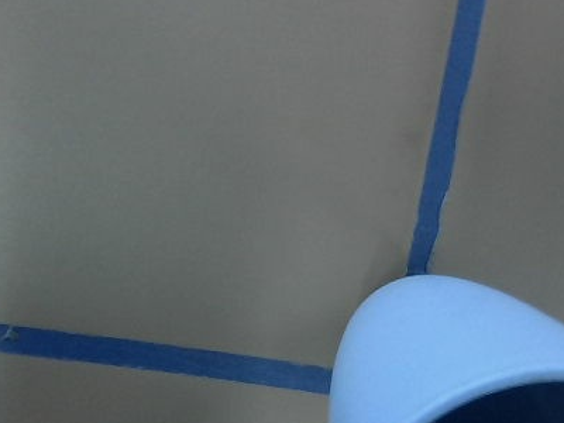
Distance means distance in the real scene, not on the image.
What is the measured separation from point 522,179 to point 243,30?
0.12 meters

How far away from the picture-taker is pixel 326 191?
235mm

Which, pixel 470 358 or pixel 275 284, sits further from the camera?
pixel 275 284

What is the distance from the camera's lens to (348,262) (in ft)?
0.78

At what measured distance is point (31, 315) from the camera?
227mm

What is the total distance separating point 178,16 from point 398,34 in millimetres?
78

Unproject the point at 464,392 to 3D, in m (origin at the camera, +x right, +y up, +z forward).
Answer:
(0.040, -0.040, 0.142)

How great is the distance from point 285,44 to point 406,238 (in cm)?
8.2

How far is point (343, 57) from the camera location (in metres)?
0.23

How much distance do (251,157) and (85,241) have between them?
0.07m

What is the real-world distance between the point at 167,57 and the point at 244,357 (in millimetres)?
110

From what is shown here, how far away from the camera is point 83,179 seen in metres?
0.23

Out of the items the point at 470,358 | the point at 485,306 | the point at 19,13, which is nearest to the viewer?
the point at 470,358

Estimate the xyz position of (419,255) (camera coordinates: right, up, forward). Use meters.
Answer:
(0.051, -0.016, 0.239)

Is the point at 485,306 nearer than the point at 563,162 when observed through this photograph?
Yes

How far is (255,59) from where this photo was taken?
0.23 meters

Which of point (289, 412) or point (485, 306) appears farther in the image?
point (289, 412)

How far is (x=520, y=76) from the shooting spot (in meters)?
0.24

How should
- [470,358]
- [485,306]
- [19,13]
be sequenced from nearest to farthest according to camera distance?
1. [470,358]
2. [485,306]
3. [19,13]

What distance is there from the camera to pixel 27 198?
226mm

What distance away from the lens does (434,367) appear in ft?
0.51

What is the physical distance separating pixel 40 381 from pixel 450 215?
0.16m

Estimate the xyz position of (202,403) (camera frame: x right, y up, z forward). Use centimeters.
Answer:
(-2.9, -7.0, 23.4)
